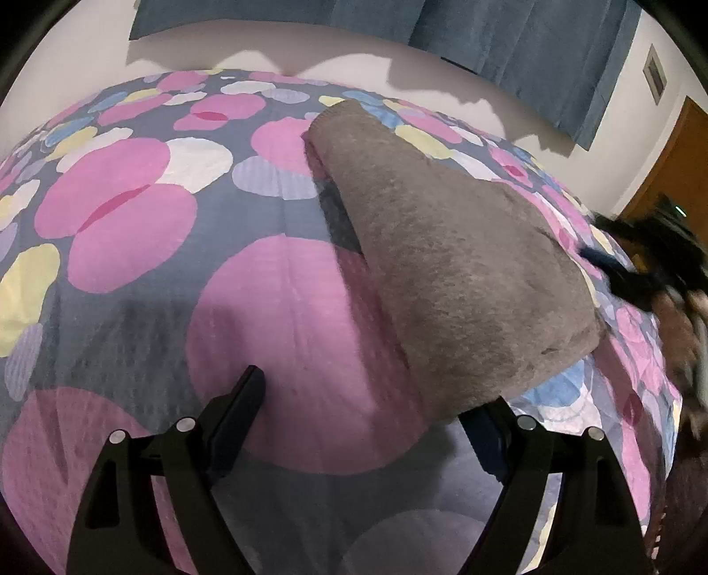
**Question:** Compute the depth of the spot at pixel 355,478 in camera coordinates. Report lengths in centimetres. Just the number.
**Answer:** 9.1

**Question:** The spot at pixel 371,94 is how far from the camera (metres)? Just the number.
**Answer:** 0.509

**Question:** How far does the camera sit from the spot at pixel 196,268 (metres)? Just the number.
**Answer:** 0.132

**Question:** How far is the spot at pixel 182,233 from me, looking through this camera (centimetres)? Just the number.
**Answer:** 14.4

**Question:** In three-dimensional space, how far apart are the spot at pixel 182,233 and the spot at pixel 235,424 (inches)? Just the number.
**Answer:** 5.1

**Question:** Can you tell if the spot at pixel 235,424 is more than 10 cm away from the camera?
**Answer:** no

